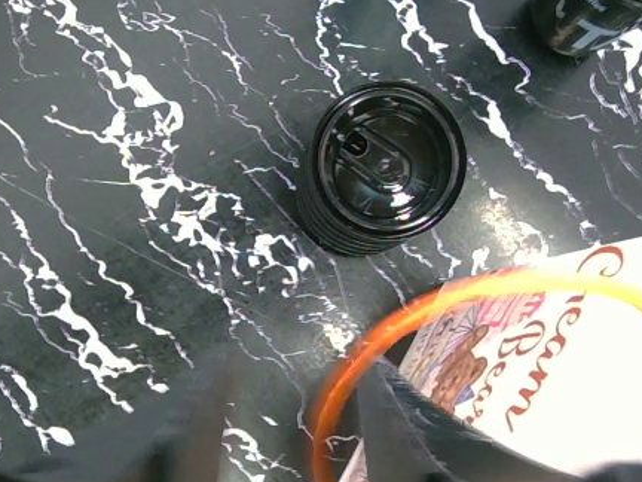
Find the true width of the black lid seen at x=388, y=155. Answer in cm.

About 8.6 cm

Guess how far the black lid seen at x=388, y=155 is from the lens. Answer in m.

About 0.340 m

